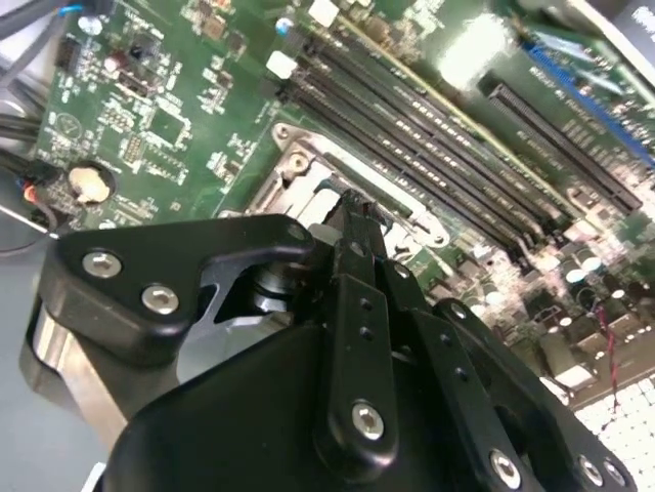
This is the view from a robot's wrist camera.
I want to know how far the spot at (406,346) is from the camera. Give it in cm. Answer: Depth: 9.6 cm.
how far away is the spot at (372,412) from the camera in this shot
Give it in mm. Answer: Estimated at 65 mm.
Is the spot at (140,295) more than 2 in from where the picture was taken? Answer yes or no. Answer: Yes.
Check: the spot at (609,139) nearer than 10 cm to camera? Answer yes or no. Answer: No.
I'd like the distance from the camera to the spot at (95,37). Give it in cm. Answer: Estimated at 16.6 cm.
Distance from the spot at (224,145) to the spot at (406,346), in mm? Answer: Estimated: 133 mm.
